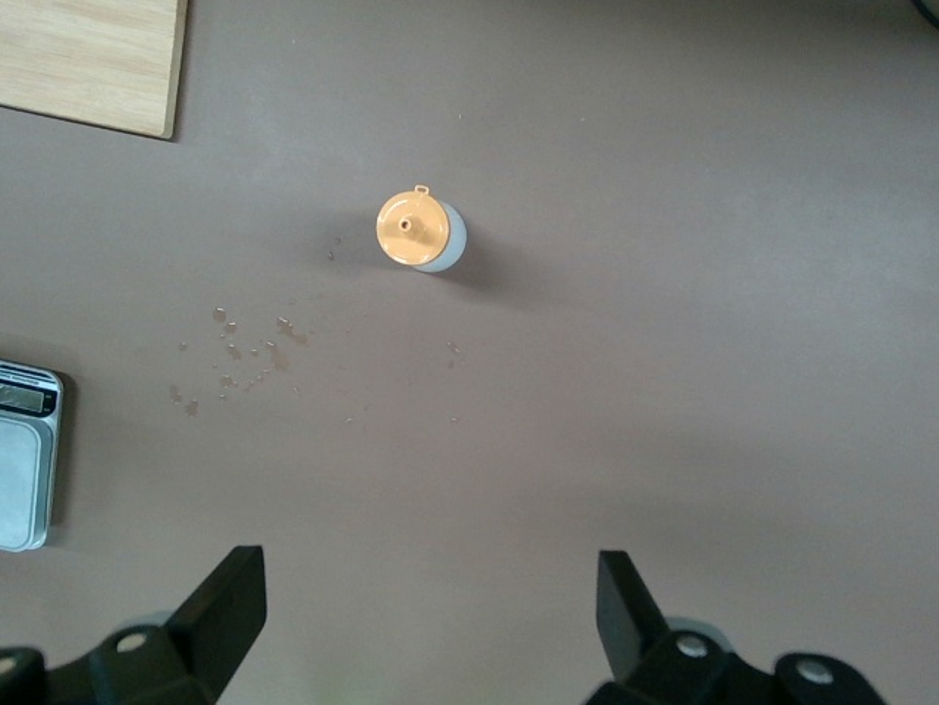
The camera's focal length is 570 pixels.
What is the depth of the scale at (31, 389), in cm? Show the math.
True size ~ 19.5 cm
Opposite edges: (31, 367), (31, 548)
Apparent size = 548 - 367 = 181 px
Depth = focal length * true size / apparent size = 570 * 19.5 / 181 = 61.4 cm
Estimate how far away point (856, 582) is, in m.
0.613
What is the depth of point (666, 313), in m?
0.575
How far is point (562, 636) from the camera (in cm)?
63.4
